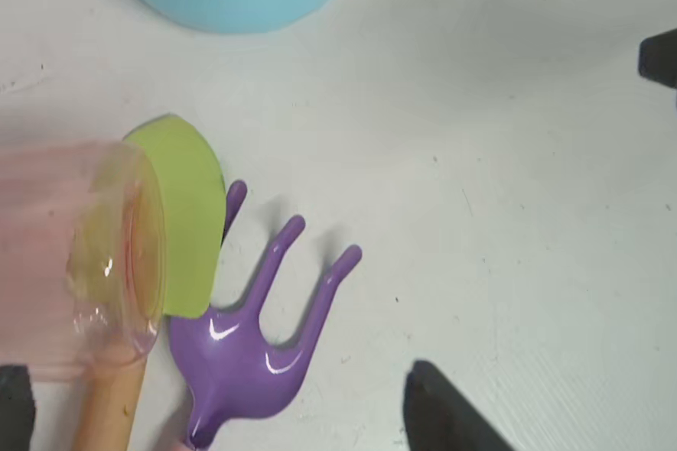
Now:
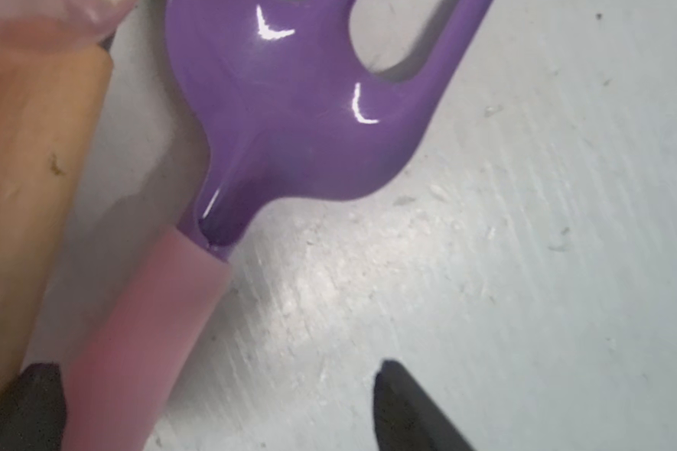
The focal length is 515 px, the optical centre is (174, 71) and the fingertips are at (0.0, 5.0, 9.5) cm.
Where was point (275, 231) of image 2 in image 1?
[230, 437]
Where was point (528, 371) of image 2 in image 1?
out of view
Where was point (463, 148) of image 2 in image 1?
[331, 383]
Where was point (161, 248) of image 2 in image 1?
out of view
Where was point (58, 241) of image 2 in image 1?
[125, 446]
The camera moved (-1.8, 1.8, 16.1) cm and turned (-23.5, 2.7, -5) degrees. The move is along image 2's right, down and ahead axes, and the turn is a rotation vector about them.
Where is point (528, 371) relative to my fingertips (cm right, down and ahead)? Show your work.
Match in image 1: out of view, so can't triangulate
Estimated depth ~ 13.5 cm
Right of the camera ~ 9.3 cm
Down from the camera ~ 7.4 cm
From the fingertips = (right, down, depth) - fingertips = (9.3, 7.4, 13.5) - (0.0, 5.0, 9.5) = (9.3, 2.4, 4.0) cm
Between the fingers? no
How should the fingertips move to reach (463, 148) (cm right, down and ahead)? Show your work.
Match in image 1: (331, 383)
Lens distortion: small
Corrected for the turn = (331, 383) rotated by (23.5, -2.7, 5) degrees = (270, 148)
Shift in x = 270 - 463 = -193 px
Pixels from centre = 270 - 174 = 96 px
Depth = (focal length * move right - pixels from centre * move ahead) / shift = (515 * (-1.8) - 96 * 16.1) / (-193) = (-927 - 1545.6) / (-193) = -2472.6 / (-193) = 12.8 cm
Right of the camera = (x - centre x) * depth / focal length = (463 - 174) * 12.8 / 515 = 7.2 cm
Down from the camera = (y - centre y) * depth / focal length = (148 - 71) * 12.8 / 515 = 1.9 cm
From the fingertips = (right, down, depth) - fingertips = (7.2, 1.9, 12.8) - (0.0, 5.0, 9.5) = (7.2, -3.1, 3.3) cm
Between the fingers? no
